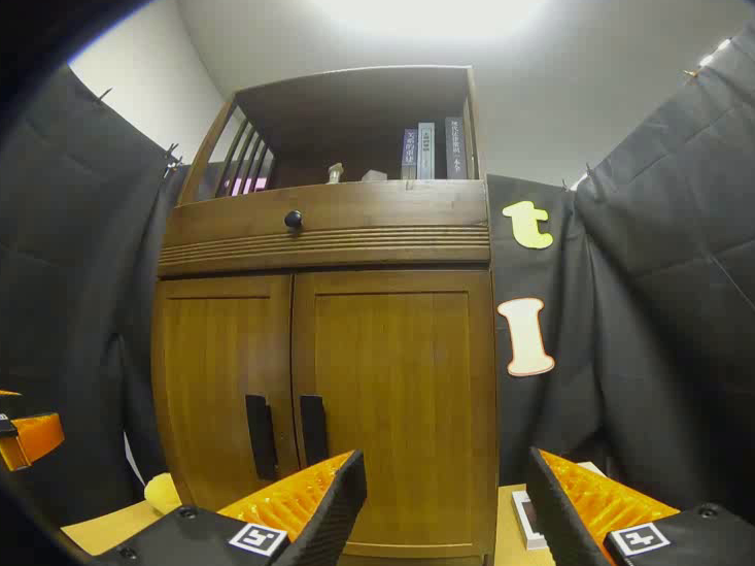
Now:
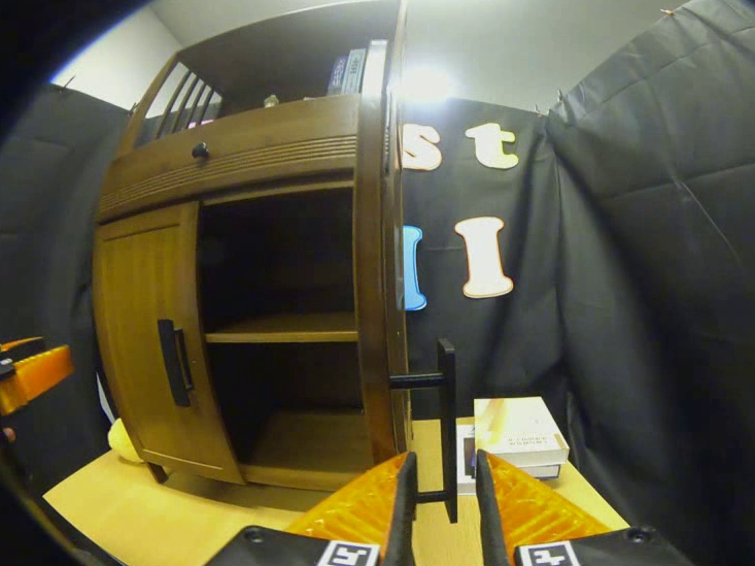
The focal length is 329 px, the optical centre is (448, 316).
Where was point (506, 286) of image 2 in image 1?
[547, 363]
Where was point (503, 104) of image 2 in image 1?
[532, 180]
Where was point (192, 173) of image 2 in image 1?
[282, 243]
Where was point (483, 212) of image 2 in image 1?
[523, 294]
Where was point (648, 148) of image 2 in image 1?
[678, 226]
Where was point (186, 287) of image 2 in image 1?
[277, 362]
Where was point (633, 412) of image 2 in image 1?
[673, 469]
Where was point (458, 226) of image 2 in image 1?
[501, 307]
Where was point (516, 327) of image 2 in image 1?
[555, 402]
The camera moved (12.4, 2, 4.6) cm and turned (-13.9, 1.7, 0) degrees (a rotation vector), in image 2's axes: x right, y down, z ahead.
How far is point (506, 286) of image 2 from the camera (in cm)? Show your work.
In image 1: (547, 363)
Lens distortion: too large to triangulate
Depth by eye ≈ 118.2 cm
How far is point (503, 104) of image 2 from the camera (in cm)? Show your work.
In image 1: (532, 180)
Lens distortion: too large to triangulate
Depth by eye ≈ 116.1 cm
